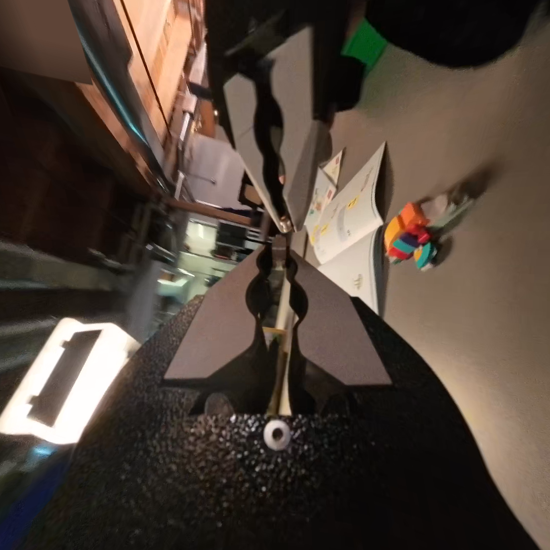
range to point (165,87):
490 cm.
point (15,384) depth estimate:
276 cm.
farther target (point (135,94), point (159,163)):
Point (159,163).
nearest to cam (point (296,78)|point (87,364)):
Point (296,78).
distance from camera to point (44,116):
256 cm.
